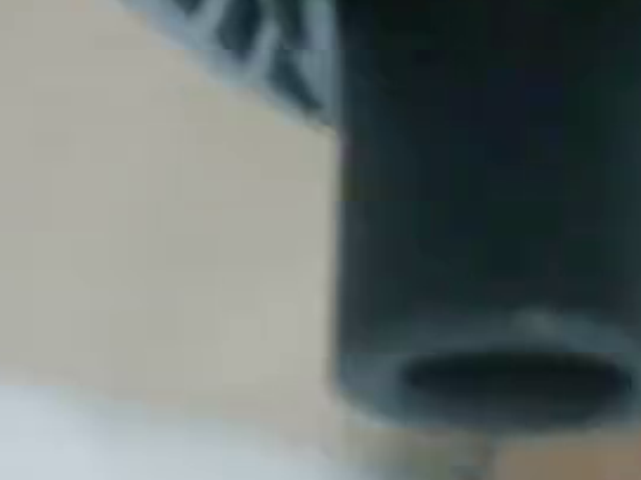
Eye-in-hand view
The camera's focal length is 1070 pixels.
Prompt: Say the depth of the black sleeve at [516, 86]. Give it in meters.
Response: 0.11

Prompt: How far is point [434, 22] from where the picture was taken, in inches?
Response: 5

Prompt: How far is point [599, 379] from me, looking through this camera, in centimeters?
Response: 12

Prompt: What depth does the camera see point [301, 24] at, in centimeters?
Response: 13

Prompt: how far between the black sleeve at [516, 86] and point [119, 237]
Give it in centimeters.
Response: 24

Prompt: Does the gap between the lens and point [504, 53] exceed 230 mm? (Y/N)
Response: N

